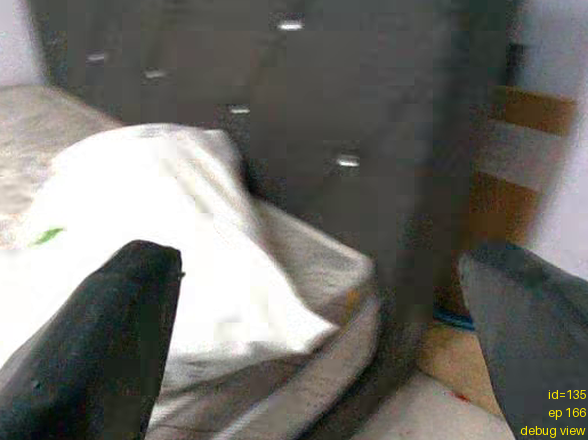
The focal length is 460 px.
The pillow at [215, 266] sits 505 mm from the camera.
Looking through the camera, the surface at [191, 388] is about 512 mm away.
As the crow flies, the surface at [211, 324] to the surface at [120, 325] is 418 mm.
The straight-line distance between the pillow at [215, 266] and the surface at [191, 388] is 140 mm.
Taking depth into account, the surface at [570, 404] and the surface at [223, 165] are 664 mm apart.
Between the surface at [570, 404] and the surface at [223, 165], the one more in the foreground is the surface at [570, 404].
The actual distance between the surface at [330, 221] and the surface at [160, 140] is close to 312 mm.
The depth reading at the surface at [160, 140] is 726 mm.
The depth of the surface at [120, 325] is 68 mm.
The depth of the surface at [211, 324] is 472 mm.
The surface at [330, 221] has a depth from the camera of 810 mm.
